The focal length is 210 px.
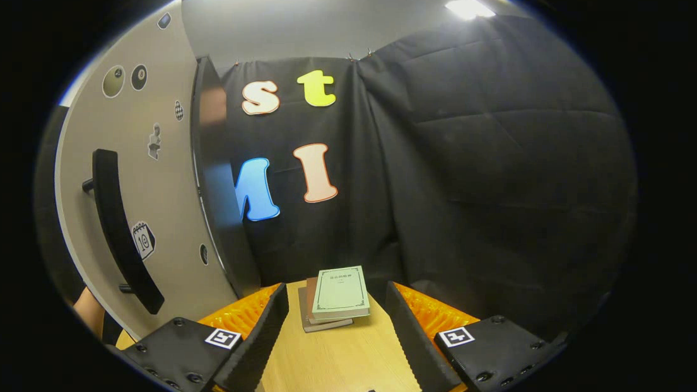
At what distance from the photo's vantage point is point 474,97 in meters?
0.56

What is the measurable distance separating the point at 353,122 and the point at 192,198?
31.61 inches

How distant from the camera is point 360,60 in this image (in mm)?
905

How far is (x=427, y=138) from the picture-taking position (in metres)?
0.73

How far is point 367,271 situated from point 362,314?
1.496 ft

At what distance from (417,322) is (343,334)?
0.52 meters

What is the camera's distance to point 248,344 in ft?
0.19

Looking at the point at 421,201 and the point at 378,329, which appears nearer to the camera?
the point at 378,329

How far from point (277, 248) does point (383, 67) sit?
1104 millimetres

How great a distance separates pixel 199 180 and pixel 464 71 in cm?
95.8

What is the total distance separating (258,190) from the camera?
0.78 metres

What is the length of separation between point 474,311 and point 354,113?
1.18m

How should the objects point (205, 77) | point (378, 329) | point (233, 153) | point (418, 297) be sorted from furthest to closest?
point (233, 153) → point (378, 329) → point (205, 77) → point (418, 297)

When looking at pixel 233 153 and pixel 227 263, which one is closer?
pixel 227 263

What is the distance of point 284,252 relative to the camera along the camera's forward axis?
0.80 m

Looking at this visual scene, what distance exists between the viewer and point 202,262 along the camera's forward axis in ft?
0.82

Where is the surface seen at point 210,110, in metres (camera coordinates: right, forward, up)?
(-0.338, 0.374, 0.249)

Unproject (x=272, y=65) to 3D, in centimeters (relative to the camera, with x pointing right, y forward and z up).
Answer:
(-38.1, 78.5, 77.9)

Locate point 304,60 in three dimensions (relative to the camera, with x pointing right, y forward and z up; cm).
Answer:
(-22.2, 85.1, 84.8)

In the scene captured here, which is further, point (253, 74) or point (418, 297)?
point (253, 74)

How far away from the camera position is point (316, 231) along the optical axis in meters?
0.85

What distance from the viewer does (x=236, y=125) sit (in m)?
0.73

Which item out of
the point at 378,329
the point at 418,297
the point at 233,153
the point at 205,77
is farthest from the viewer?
the point at 233,153
